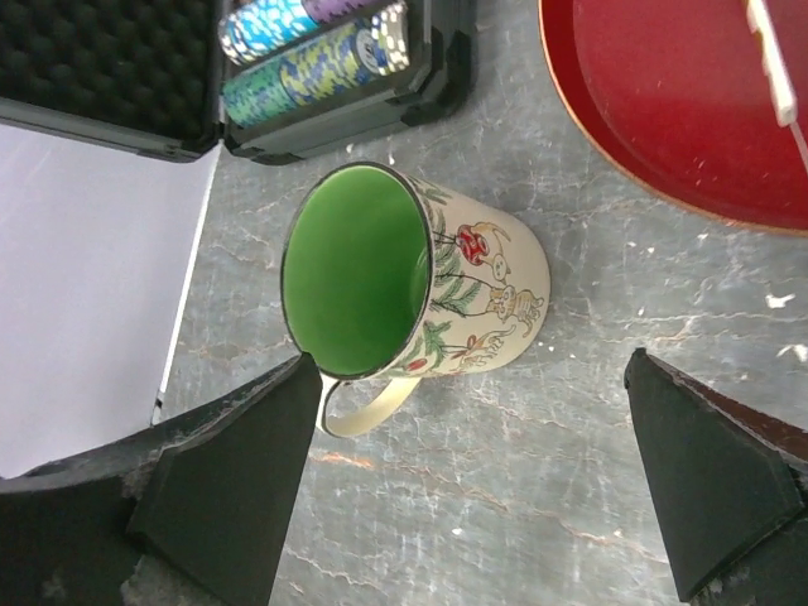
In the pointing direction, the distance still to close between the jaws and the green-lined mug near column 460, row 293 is 75mm.
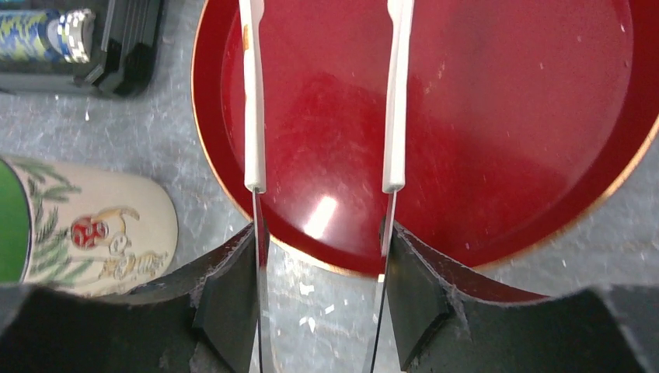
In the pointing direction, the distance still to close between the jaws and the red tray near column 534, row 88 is 100mm.
